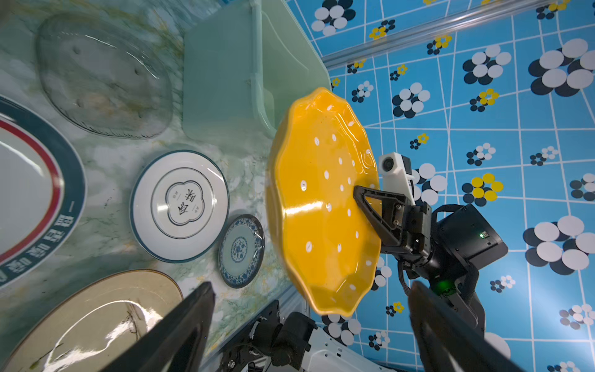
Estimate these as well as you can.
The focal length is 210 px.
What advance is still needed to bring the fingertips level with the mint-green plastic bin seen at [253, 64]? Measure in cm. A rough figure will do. Roughly 27 cm.
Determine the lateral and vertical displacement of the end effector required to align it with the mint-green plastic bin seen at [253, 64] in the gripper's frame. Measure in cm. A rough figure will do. 8 cm to the left, 9 cm up.
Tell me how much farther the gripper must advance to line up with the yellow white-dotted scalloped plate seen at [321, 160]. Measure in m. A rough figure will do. Roughly 0.13 m.
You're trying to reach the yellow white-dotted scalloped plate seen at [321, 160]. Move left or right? Right.
